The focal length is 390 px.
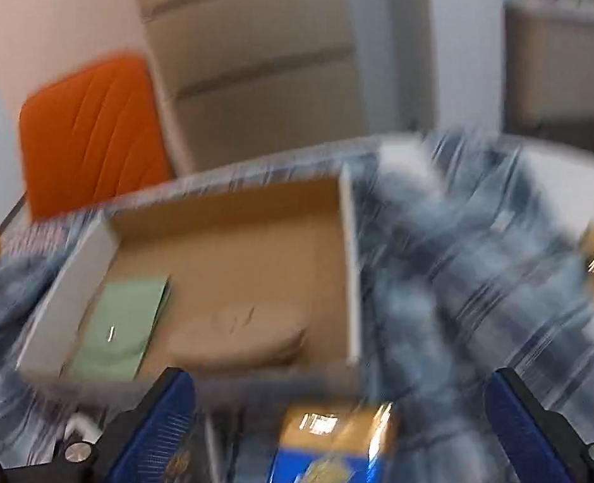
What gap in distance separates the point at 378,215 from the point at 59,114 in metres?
0.537

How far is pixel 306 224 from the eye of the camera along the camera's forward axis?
326mm

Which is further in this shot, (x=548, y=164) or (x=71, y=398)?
(x=548, y=164)

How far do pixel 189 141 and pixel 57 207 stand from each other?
20.06 inches

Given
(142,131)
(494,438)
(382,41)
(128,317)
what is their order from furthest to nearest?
(382,41) → (142,131) → (128,317) → (494,438)

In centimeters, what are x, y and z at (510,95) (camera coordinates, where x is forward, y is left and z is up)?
(117.3, -75.3, 54.2)

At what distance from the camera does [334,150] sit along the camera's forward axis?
437 mm

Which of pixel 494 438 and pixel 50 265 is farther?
pixel 50 265

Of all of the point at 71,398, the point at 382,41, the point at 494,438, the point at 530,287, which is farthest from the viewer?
the point at 382,41

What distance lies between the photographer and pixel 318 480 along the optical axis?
0.491ft

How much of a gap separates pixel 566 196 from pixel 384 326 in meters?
0.227

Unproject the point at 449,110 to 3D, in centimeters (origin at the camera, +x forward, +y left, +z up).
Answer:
(110.8, -47.0, 41.9)

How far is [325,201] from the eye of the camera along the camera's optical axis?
32.5 centimetres

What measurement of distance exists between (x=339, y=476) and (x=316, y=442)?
0.85 inches

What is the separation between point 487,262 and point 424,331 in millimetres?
58

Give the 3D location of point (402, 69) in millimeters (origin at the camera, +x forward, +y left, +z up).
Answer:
(1344, -389, 662)

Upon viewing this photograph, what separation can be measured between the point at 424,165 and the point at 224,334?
0.915 ft

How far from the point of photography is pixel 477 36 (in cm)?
95.3

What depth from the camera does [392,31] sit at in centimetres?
131.4

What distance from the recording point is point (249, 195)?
32.8cm

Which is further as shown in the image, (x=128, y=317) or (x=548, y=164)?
(x=548, y=164)

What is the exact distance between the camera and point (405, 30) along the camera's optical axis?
1.179 metres

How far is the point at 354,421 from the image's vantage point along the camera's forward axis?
6.70 inches
